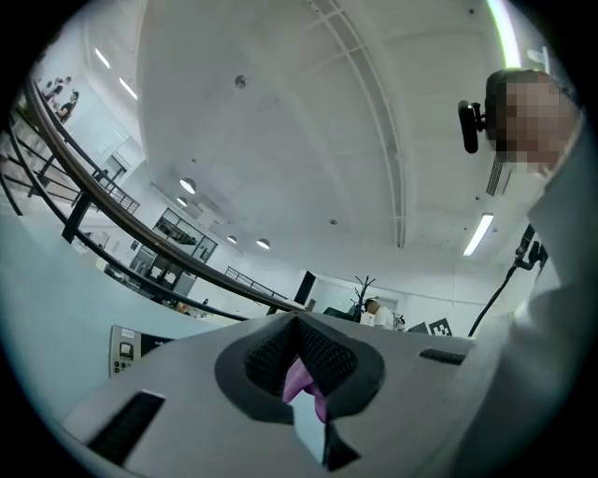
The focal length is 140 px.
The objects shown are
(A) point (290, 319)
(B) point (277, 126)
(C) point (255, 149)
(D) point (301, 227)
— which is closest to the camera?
(A) point (290, 319)

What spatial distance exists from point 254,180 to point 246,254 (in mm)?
3923

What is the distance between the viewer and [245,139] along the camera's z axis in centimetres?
252.5

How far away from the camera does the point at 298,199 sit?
138.70 inches

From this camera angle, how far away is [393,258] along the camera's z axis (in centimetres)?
349.4

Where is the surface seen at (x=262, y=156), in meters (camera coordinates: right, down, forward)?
(-0.811, -1.829, 2.802)

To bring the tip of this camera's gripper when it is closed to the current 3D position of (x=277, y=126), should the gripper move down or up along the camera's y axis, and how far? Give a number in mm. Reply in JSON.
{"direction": "up", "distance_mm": 2127}

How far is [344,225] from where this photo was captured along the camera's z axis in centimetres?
374.5

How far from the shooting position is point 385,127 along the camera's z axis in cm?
148.4

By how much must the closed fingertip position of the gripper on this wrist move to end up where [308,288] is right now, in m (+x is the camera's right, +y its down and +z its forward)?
(0.342, 1.727, 4.783)

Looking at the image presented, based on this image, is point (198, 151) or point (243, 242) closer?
point (198, 151)

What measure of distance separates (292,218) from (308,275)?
2179 millimetres

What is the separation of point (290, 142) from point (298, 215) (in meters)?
2.018

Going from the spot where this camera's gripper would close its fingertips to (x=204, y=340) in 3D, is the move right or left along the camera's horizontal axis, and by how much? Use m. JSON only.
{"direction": "left", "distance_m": 0.060}

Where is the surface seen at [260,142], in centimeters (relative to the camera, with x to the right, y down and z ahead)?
(-79.9, -200.5, 253.4)

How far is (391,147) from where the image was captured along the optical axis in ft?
5.478

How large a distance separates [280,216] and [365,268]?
2.961 metres

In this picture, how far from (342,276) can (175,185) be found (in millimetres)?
6373

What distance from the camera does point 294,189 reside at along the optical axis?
329.9cm

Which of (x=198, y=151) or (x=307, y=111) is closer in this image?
(x=307, y=111)

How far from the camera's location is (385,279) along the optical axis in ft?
11.423

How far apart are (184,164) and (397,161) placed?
5.122 meters

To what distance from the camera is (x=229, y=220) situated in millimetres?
5352

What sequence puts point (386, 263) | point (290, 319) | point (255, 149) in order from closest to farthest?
point (290, 319)
point (255, 149)
point (386, 263)

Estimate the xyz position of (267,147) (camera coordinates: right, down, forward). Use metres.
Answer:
(-0.646, -1.912, 2.589)

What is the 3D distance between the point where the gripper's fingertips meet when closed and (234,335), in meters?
0.061

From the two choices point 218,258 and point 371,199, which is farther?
point 218,258
